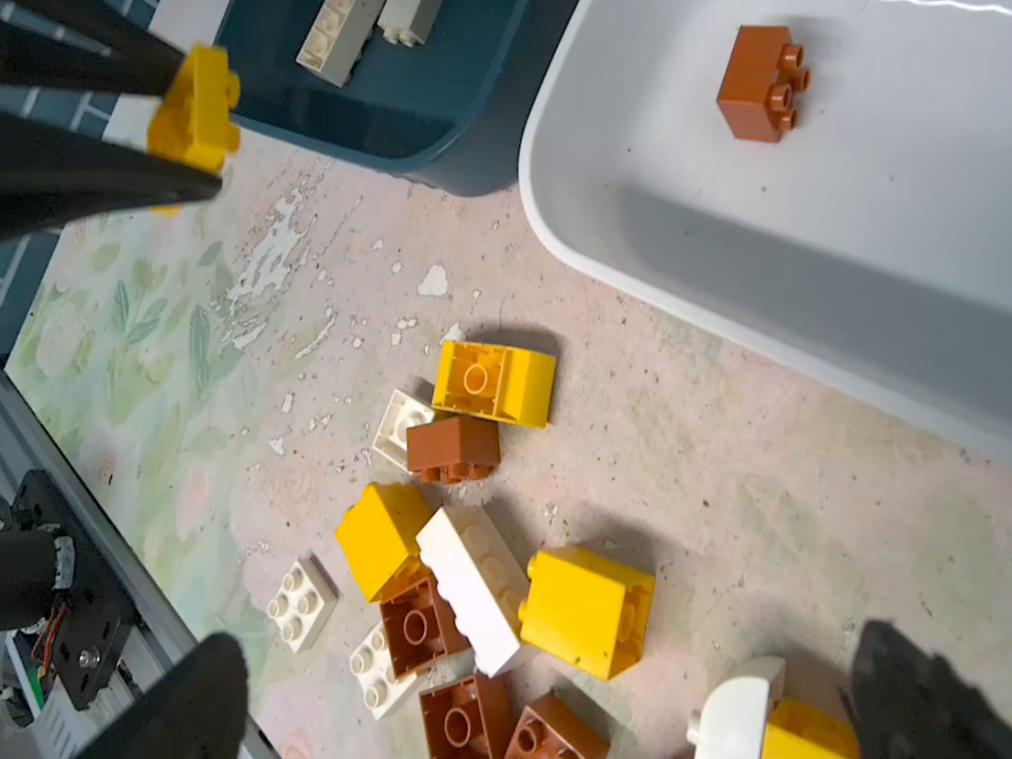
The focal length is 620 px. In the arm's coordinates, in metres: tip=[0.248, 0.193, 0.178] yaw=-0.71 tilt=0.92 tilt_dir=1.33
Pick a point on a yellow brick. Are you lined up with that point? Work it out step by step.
Yellow brick: at (379, 526)
Going straight down, the gripper lands at: (759, 582)
Offset right in the image ≈ -0.163 m
Offset up in the image ≈ 0.018 m
Image right, in the arm's axes = (cos(yaw), sin(yaw)) = (cos(-0.71), sin(-0.71)) = (0.758, -0.652)
Image up, in the arm's axes = (-sin(yaw), cos(yaw)) = (0.652, 0.758)
Move = offset right × image right + offset up × image up = -0.163 × (0.758, -0.652) + 0.018 × (0.652, 0.758) = (-0.112, 0.120) m
Target = tip + move = (0.248, 0.193) + (-0.112, 0.120) = (0.136, 0.313) m
Distance to move = √((-0.112)² + 0.120²) = 0.164 m
Lined up (within 0.02 m)? 0.164 ≥ 0.02, so no
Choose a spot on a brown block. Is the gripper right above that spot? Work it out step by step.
Brown block: at (764, 75)
Going straight down, the gripper lands at: (759, 582)
Offset right in the image ≈ 0.029 m
Offset up in the image ≈ 0.172 m
Image right, in the arm's axes = (cos(yaw), sin(yaw)) = (cos(-0.71), sin(-0.71)) = (0.758, -0.652)
Image up, in the arm's axes = (-sin(yaw), cos(yaw)) = (0.652, 0.758)
Move = offset right × image right + offset up × image up = 0.029 × (0.758, -0.652) + 0.172 × (0.652, 0.758) = (0.134, 0.111) m
Target = tip + move = (0.248, 0.193) + (0.134, 0.111) = (0.382, 0.304) m
Distance to move = √(0.134² + 0.111²) = 0.174 m
Lined up (within 0.02 m)? 0.174 ≥ 0.02, so no
